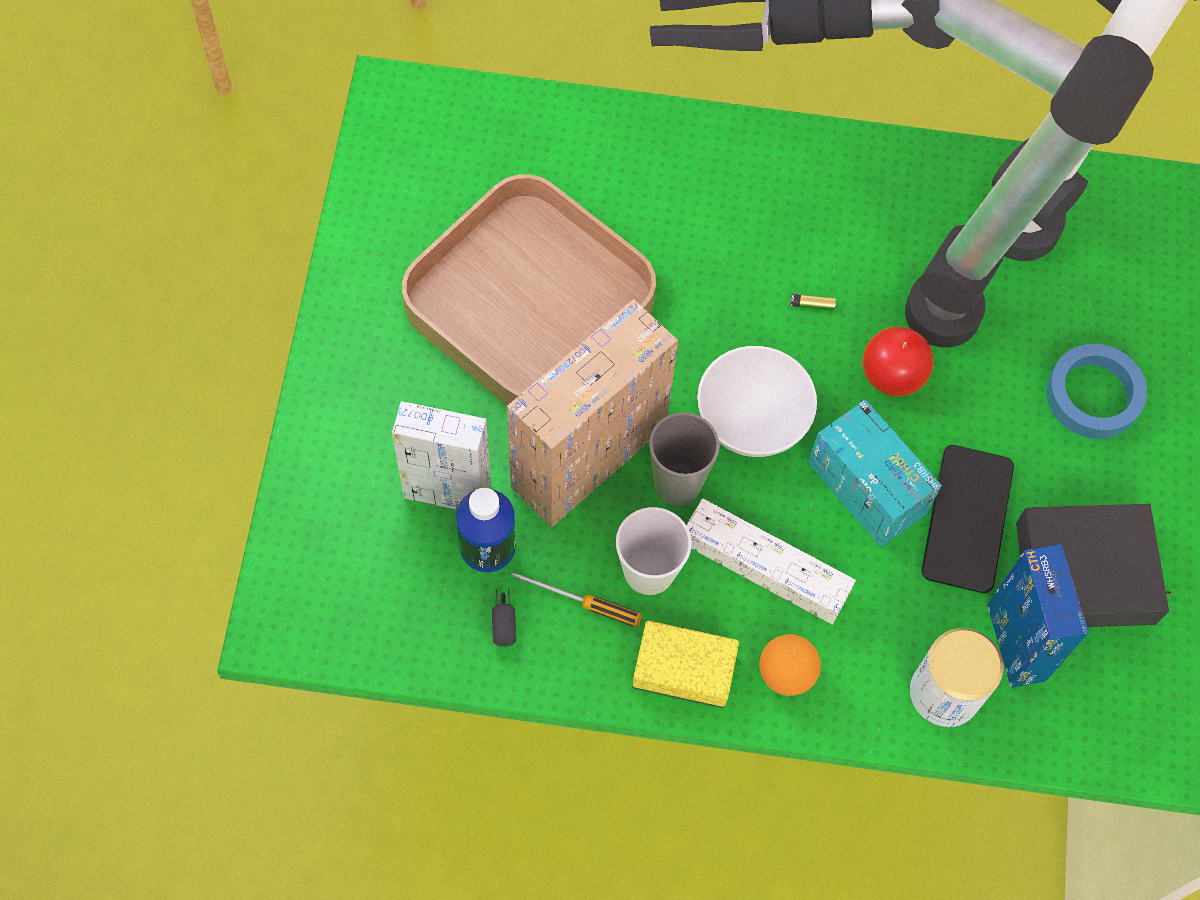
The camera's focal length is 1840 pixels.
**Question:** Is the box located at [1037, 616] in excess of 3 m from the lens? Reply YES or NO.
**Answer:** NO

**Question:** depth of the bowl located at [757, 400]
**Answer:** 2.03 m

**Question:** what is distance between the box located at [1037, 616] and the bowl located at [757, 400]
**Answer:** 0.41 m

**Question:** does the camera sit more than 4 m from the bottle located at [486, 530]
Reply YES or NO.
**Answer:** NO

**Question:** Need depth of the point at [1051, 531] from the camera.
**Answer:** 1.93 m

